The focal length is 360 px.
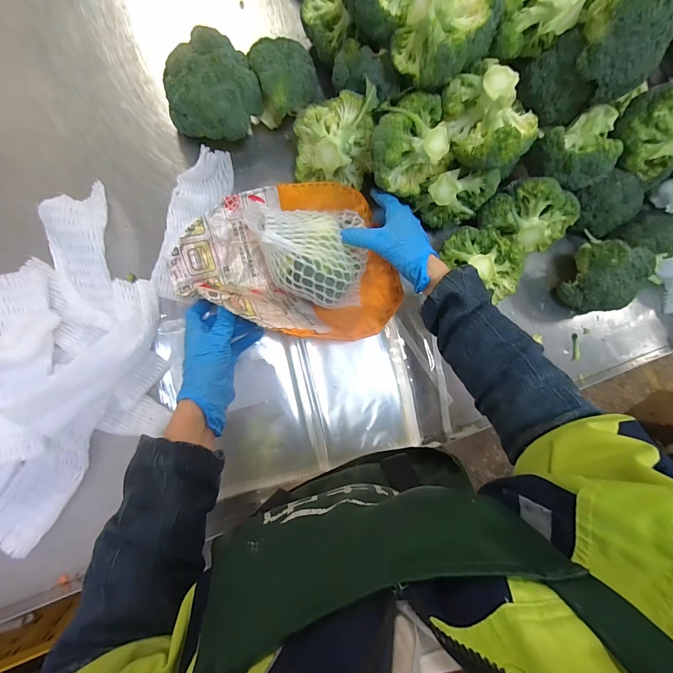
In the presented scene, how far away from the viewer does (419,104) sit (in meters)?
0.45

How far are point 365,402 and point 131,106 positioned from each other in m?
0.57

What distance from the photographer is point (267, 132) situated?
22.27 inches

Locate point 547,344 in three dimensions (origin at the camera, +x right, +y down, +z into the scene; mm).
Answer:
(364, 14, 616)

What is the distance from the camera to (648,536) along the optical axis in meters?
0.21

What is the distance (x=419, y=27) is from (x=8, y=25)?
602 mm

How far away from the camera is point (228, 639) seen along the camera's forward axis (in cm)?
20.1

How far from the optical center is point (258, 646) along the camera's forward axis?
0.625 feet

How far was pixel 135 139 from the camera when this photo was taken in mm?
529

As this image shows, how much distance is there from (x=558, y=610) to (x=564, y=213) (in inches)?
20.69

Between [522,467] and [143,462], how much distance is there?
35.9 cm

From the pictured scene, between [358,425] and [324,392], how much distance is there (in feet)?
0.23

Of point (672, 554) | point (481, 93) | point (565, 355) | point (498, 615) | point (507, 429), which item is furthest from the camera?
point (565, 355)

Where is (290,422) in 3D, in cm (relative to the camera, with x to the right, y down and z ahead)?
(-7.0, 13.0, 54.1)

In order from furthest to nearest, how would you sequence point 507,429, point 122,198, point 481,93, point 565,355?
point 565,355 > point 122,198 > point 481,93 > point 507,429

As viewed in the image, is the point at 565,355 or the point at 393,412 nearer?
the point at 393,412

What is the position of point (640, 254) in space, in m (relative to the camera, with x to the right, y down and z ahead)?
(0.457, -0.123, 0.537)

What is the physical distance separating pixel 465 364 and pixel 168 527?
0.34 meters

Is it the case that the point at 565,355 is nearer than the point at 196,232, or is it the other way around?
the point at 196,232

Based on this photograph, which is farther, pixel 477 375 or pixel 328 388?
pixel 328 388

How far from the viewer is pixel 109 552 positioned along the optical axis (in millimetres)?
309

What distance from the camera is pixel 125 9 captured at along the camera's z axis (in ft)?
1.79

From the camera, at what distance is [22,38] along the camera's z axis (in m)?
0.53
